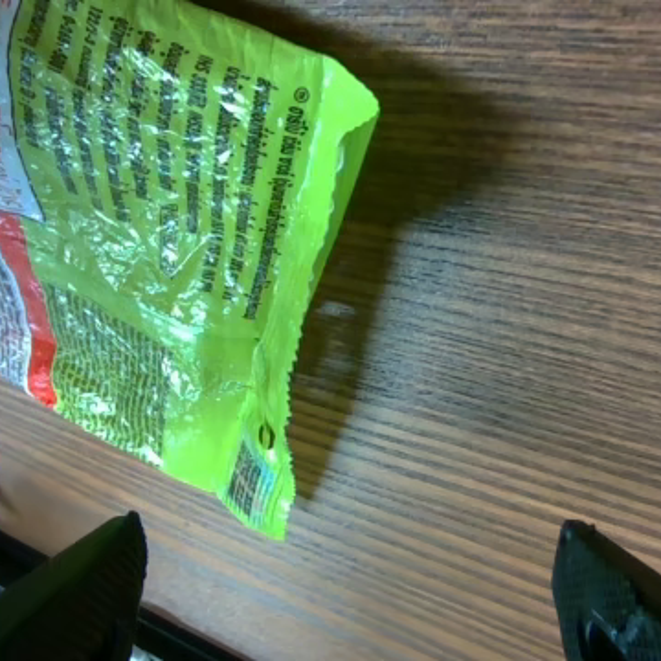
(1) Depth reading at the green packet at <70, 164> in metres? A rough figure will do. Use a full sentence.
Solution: The green packet at <70, 164> appears at a camera distance of 0.10 m.
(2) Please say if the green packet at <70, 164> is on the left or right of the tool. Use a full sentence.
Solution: For alignment with the green packet at <70, 164>, the direction of travel is left.
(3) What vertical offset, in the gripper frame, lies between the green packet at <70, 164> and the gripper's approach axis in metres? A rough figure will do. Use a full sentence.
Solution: The gripper-frame vertical offset from the gripper line to the green packet at <70, 164> comes out to 0.05 m up.
